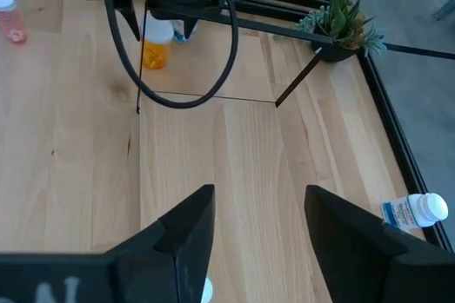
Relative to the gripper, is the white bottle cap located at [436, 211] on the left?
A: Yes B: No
B
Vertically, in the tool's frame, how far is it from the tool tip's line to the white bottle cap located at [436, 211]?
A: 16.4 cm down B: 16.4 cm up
A
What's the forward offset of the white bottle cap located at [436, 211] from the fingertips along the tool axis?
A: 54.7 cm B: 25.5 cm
B
